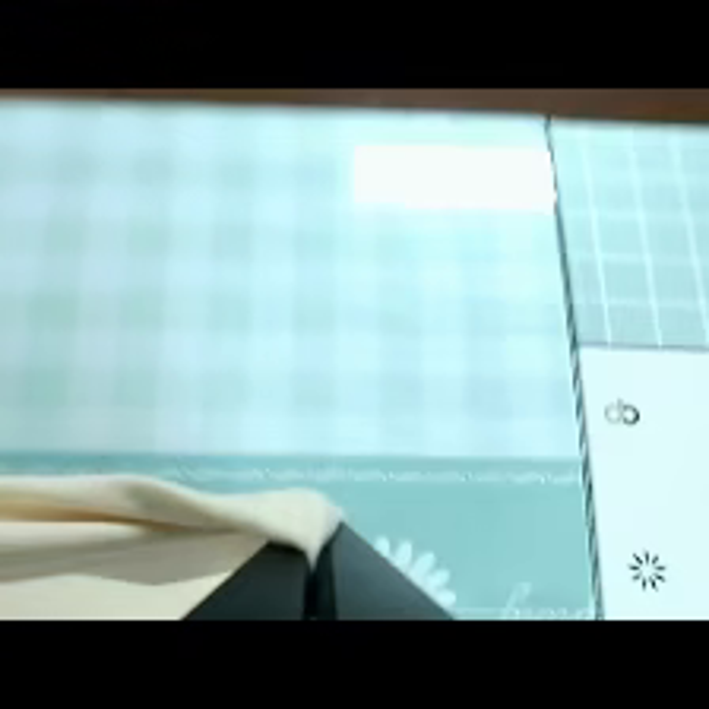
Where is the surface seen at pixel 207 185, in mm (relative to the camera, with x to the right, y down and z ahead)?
(-97, -203, 702)

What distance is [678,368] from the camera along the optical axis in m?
0.680

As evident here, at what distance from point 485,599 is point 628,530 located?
14.3cm

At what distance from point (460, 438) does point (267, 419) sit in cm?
17.1

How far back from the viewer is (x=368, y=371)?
2.150ft

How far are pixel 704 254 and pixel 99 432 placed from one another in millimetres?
602

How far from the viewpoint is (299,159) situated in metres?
0.718

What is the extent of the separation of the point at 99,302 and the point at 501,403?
1.232 feet

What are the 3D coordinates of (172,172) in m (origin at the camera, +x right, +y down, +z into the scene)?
(-0.130, -0.216, 0.703)

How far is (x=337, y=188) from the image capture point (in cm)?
71.2

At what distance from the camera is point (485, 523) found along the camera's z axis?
619 millimetres

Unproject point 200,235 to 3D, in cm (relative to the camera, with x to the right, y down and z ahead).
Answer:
(-10.0, -15.0, 68.6)

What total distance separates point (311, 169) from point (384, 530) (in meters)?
0.358

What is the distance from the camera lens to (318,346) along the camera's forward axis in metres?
0.659

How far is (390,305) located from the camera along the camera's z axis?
26.68 inches

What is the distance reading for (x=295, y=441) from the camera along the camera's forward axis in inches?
24.81

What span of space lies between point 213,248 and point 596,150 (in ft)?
1.329

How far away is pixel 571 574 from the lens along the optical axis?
61.2 cm
